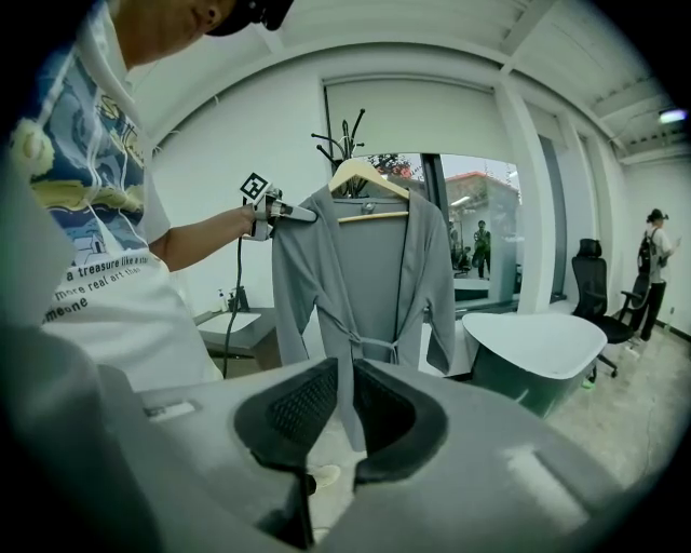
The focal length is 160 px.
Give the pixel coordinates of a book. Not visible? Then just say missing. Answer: missing
Need depth of the robe at (363,258) from the camera. Reply in plain English. Not visible? Then just say missing. Answer: Depth: 40.9 cm.
